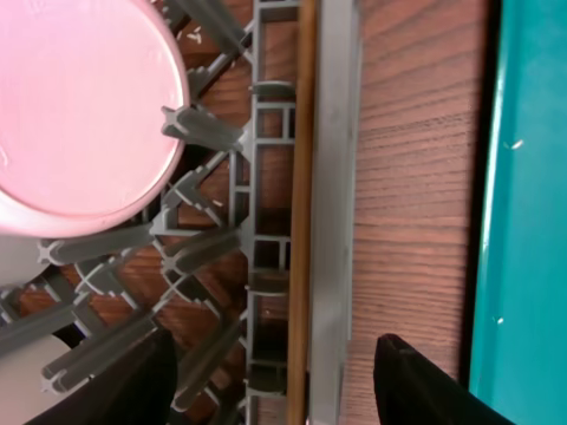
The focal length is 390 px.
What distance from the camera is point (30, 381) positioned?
18.5 centimetres

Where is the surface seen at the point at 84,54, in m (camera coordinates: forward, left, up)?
(0.126, 0.066, 0.052)

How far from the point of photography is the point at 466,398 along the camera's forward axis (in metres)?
0.06

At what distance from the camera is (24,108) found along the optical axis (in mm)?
116

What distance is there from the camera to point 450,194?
0.21m

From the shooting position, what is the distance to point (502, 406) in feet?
0.70

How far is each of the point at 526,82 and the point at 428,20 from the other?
0.06m

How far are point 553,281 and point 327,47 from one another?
0.18m

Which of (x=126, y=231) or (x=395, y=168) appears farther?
(x=395, y=168)

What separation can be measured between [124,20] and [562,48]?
208 mm

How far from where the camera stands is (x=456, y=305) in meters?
0.21

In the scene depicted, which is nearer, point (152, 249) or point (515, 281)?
point (515, 281)

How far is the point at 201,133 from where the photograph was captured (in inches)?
6.27

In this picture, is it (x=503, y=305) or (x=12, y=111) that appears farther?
(x=503, y=305)

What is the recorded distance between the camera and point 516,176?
20.3cm

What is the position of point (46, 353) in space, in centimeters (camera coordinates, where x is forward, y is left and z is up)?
(20.2, 12.7, -7.6)

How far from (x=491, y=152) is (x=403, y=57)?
7.0 cm
